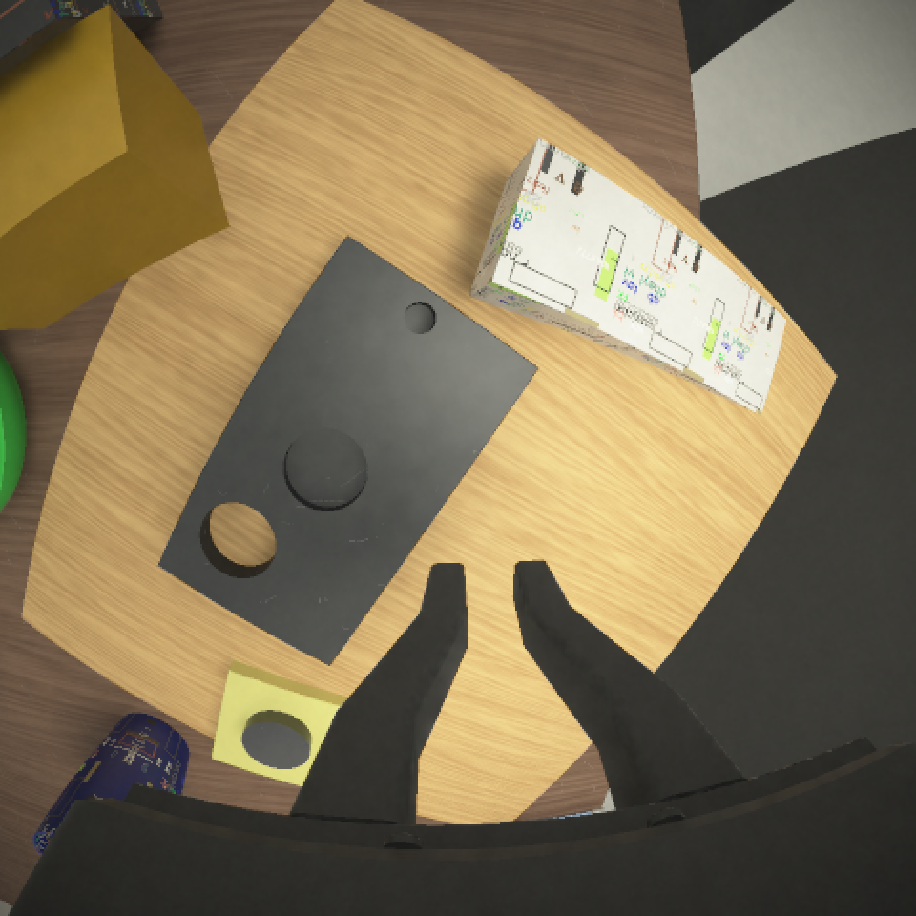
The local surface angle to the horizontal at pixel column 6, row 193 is 0 deg.
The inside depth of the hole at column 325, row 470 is 0.6 cm.
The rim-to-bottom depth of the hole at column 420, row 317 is 1.2 cm.
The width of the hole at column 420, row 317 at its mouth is 1.3 cm.
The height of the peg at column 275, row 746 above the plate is 1.0 cm.
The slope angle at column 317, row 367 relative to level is 0 deg.
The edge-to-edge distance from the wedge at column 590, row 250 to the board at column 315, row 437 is 0.9 cm.
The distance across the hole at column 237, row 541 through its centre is 3.6 cm.
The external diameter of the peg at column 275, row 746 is 3.8 cm.
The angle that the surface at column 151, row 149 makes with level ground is 90 deg.
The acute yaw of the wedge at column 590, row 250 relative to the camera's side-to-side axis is 17 deg.
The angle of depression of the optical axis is 75 deg.
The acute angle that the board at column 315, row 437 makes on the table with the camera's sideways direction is 55 deg.
